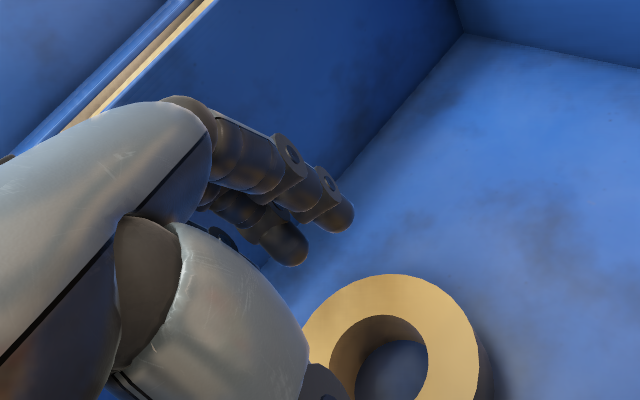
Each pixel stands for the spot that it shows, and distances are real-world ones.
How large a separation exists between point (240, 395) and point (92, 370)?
0.087ft

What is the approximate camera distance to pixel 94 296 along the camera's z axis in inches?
2.86

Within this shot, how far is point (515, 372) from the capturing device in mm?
200

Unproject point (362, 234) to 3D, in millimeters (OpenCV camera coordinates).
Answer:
(20, 17, 266)

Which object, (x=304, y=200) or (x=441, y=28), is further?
(x=441, y=28)

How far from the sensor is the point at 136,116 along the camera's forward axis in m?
0.111

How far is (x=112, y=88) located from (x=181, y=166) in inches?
16.13

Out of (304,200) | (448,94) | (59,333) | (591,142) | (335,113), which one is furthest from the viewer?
(448,94)

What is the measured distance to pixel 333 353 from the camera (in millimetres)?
210

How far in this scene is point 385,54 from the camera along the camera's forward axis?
282 millimetres

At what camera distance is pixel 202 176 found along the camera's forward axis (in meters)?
0.116

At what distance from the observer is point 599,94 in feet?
0.830

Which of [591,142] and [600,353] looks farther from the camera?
[591,142]

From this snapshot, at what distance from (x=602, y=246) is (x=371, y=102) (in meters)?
0.131

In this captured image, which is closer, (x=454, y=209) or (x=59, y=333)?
(x=59, y=333)

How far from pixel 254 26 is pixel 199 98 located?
3.7cm

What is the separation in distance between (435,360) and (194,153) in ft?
0.389

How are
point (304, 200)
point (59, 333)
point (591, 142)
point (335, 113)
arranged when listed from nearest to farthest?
point (59, 333) → point (304, 200) → point (591, 142) → point (335, 113)

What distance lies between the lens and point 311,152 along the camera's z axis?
27.4cm

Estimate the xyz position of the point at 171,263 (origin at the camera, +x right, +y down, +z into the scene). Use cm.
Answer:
(-2.3, 1.0, 8.6)

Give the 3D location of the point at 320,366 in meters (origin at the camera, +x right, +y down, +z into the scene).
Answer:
(0.000, 0.034, 0.113)

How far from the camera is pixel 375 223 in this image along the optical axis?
0.875 feet

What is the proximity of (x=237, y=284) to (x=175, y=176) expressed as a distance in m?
0.027
